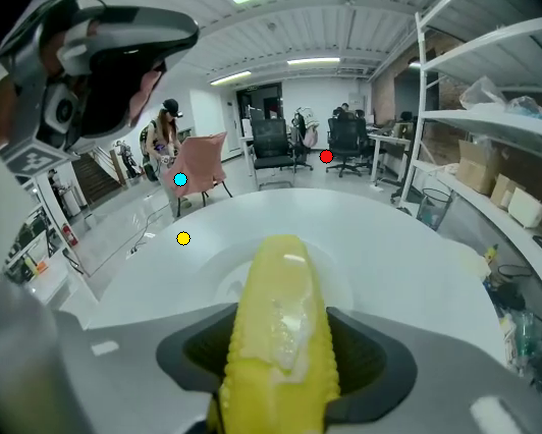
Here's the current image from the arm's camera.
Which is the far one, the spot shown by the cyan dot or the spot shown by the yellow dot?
the spot shown by the cyan dot
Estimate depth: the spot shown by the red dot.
12.8 feet
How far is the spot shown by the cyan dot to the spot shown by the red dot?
12.0 feet
